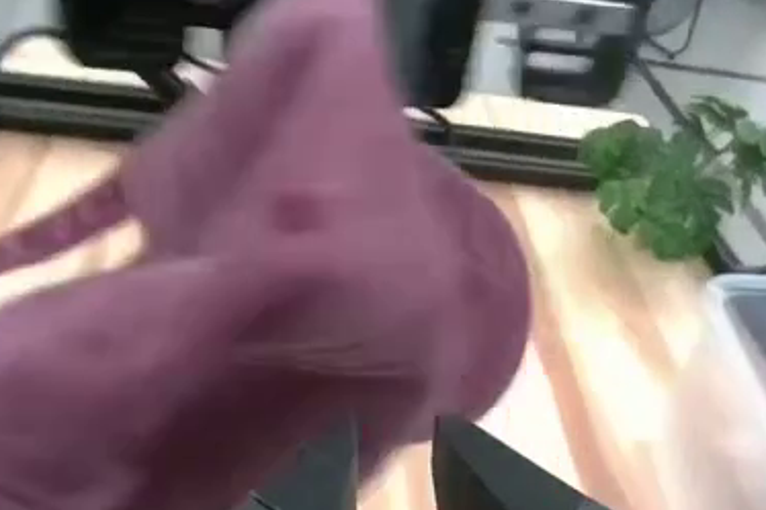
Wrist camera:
<question>Approach-axis distance from fingertips to the hat @ (x=50, y=447), please.
A: 2.1 cm
B: 8.1 cm
C: 4.1 cm
D: 1.1 cm</question>
<answer>D</answer>
<question>Where do I need to move, side to side and up and down, to be pointing at the hat @ (x=50, y=447)?
A: 6.3 cm to the right, then 0.9 cm down
B: 6.3 cm to the left, then 0.9 cm down</question>
<answer>B</answer>
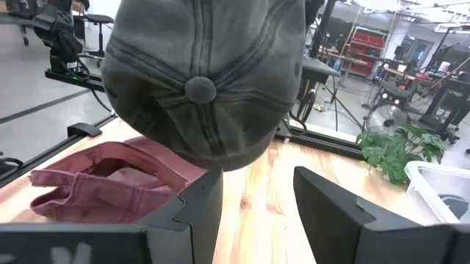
<question>Approach-axis distance from fingertips to the hat @ (x=201, y=68), please.</question>
<answer>1.8 cm</answer>
<question>Where do I need to move, side to side and up and down, to be pointing at the hat @ (x=201, y=68)?
A: 2.7 cm to the left, then 4.5 cm up
B: 2.7 cm to the left, then 4.5 cm down
C: 2.7 cm to the right, then 4.5 cm up
D: 2.7 cm to the right, then 4.5 cm down</question>
<answer>A</answer>
